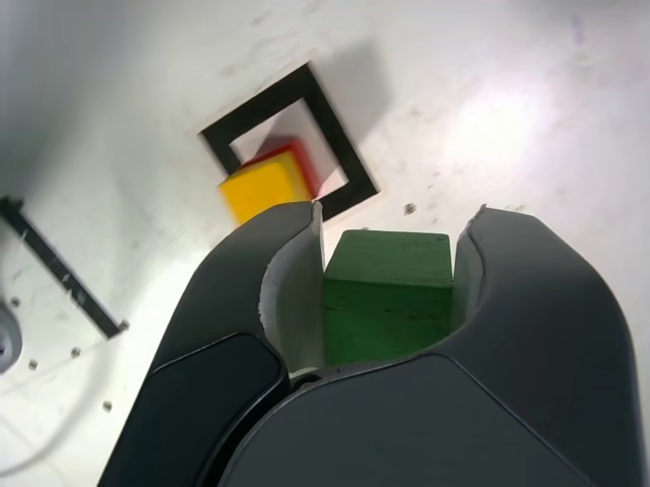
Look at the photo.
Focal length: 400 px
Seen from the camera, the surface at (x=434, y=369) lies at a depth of 60 millimetres.
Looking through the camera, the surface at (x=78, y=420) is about 410 millimetres away.
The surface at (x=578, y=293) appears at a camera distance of 69 millimetres.
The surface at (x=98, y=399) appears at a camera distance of 398 millimetres.
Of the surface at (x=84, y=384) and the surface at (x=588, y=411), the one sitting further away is the surface at (x=84, y=384).
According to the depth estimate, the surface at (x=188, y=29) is 272 millimetres from the camera.
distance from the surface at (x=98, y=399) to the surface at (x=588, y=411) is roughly 454 millimetres
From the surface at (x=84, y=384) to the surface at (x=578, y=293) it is 448 millimetres.
